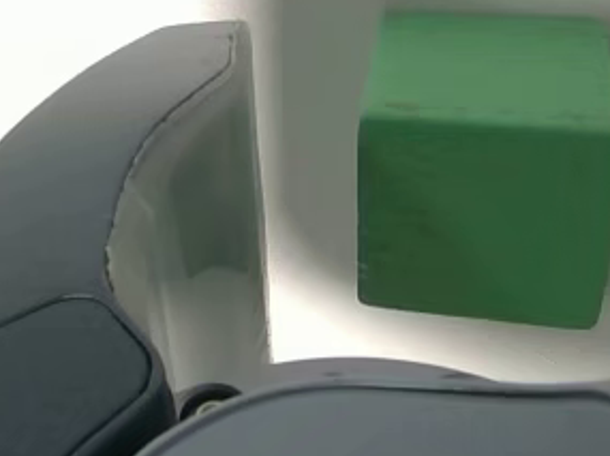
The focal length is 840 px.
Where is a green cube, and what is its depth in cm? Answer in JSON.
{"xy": [497, 127], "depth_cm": 12.5}
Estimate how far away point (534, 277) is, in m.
0.14
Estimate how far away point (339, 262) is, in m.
0.20
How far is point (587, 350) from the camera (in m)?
0.19
